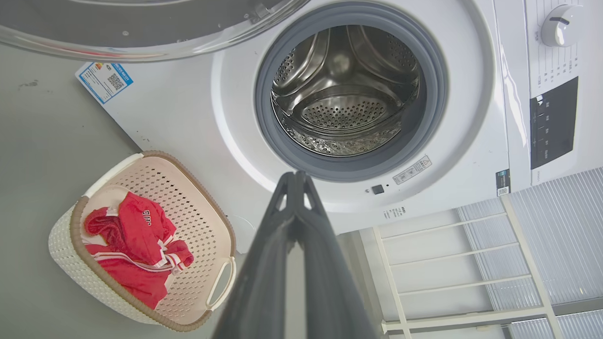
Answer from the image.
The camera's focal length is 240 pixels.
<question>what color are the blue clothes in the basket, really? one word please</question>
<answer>red</answer>
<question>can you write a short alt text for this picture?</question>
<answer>a gripper points toward an open front-loading washing machine with a basket of laundry beside it.</answer>
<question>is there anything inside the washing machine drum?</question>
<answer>no, it looks empty</answer>
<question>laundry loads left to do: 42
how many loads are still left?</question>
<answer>there are 42 laundry loads left to do.</answer>
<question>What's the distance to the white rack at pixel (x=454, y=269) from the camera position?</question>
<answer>178.3 centimetres</answer>
